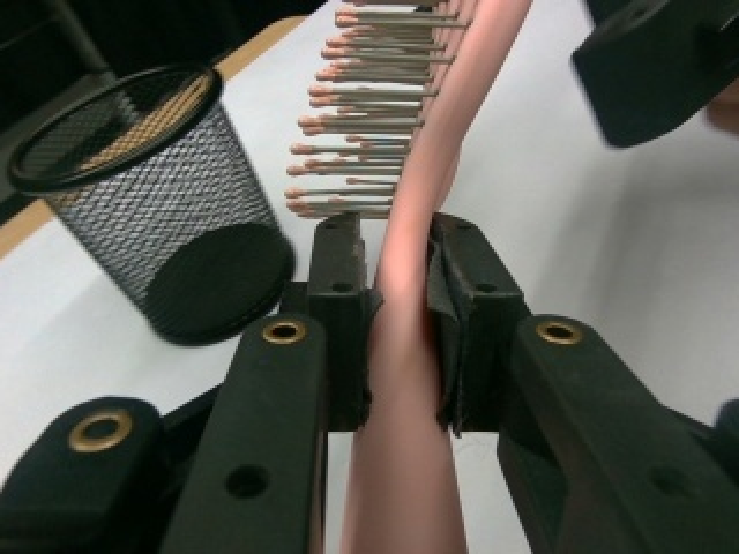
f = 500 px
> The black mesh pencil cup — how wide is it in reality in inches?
Roughly 3.0 inches
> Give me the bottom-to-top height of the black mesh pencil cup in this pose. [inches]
Roughly 3.9 inches
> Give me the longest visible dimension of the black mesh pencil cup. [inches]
Roughly 4.7 inches
